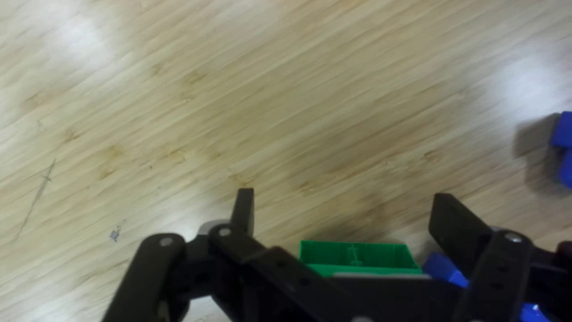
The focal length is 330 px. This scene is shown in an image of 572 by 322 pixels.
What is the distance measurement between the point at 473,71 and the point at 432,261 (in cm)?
10.8

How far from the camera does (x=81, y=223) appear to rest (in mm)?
209

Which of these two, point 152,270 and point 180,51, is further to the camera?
point 180,51

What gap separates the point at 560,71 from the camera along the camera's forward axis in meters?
0.179

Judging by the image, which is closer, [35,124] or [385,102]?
[385,102]

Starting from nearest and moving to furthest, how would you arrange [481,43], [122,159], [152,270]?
[152,270] < [481,43] < [122,159]

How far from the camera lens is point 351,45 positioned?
0.616 feet

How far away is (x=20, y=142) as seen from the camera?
0.211 metres

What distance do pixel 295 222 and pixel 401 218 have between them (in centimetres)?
6.2

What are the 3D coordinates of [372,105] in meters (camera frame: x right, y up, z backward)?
(0.050, 0.032, -0.188)

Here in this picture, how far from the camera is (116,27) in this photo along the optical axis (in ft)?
0.660

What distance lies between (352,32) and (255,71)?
0.060m

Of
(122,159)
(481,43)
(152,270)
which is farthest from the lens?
(122,159)

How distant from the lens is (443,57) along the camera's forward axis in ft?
0.603

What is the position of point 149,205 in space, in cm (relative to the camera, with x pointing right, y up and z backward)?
(-8.4, -2.7, -20.4)

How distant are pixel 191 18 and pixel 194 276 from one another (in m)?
0.153

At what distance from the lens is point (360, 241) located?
19.3 centimetres

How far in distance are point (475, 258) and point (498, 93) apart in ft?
0.339

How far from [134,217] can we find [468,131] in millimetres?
205

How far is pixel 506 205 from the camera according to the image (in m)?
0.186

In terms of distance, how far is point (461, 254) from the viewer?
135 millimetres

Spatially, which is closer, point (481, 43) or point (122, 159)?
point (481, 43)

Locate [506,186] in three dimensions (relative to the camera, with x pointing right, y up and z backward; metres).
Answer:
(0.124, -0.013, -0.185)
